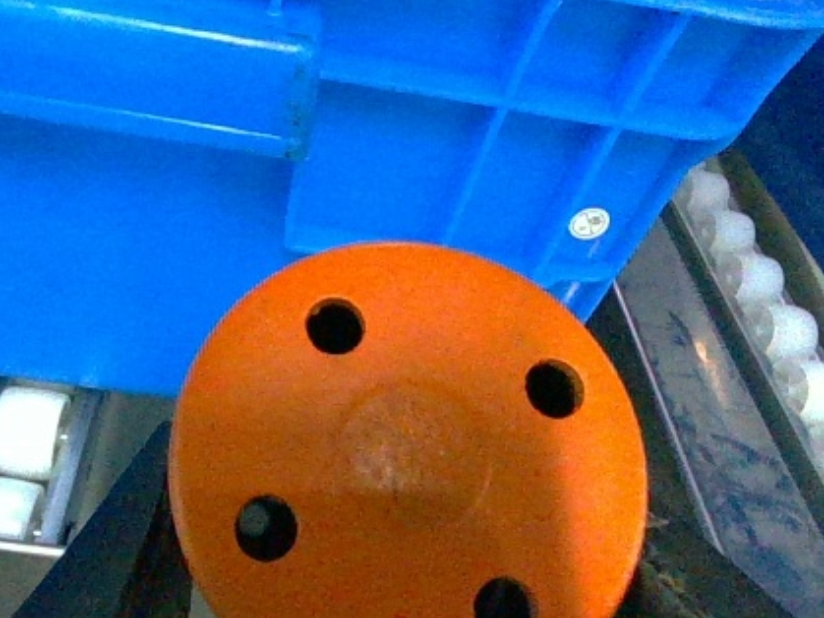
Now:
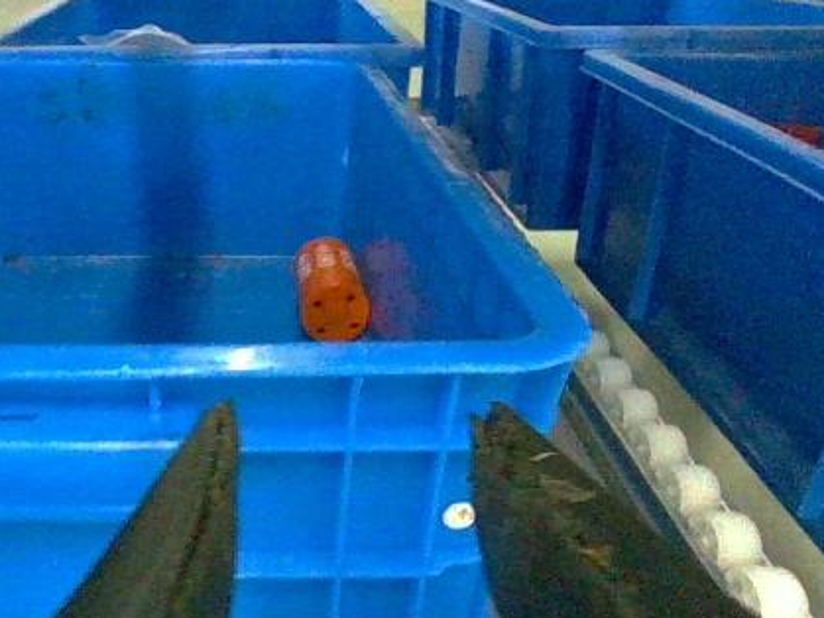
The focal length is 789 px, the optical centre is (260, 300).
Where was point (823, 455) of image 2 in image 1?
out of view
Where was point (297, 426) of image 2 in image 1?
[451, 60]
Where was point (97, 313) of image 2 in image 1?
hidden
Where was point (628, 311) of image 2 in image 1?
hidden
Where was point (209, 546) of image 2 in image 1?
on the gripper
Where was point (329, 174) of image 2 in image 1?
out of view
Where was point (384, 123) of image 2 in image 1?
out of view
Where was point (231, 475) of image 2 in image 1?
on the gripper
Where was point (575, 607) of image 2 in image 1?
on the gripper
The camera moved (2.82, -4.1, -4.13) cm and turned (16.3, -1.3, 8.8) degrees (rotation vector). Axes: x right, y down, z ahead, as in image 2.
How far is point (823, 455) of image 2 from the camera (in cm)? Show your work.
Same point in image 1: out of view, so can't triangulate
Depth by eye ≈ 35.1 cm
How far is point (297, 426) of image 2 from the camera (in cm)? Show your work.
Same point in image 1: (451, 60)
Lens distortion: small
Without the rotation = (451, 60) rotated by (-16.3, 1.3, -8.8) degrees = (440, 264)
Parallax in y = 264 − 426 = -162 px
Pixels from centre = 264 − 300 = -36 px
Depth = (focal length × move down − pixels from centre × move ahead) ÷ parallax = (789 × (-4.1) − (-36) × (-4.13)) ÷ (-162) = (-3234.9 − 148.68) ÷ (-162) = -3383.58 ÷ (-162) = 20.9 cm
